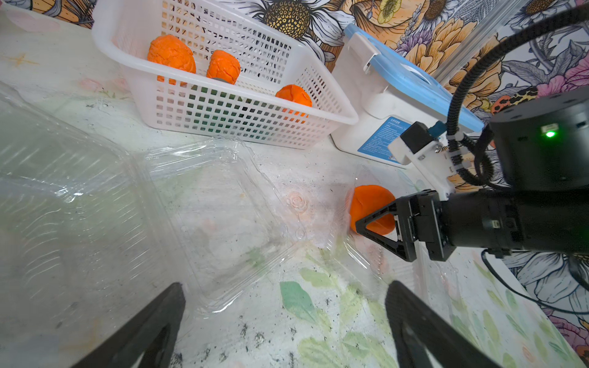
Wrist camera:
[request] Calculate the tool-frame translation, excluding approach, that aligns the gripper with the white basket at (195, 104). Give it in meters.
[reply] left 0.113 m, up 0.050 m
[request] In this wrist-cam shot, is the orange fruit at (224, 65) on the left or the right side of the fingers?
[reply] left
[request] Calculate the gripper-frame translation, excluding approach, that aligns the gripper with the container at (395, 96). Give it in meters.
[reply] right 0.190 m, up 0.044 m
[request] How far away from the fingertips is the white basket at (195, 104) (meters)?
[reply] around 0.236 m
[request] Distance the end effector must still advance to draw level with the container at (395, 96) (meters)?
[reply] around 0.323 m
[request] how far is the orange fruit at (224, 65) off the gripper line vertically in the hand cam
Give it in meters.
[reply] up 0.089 m
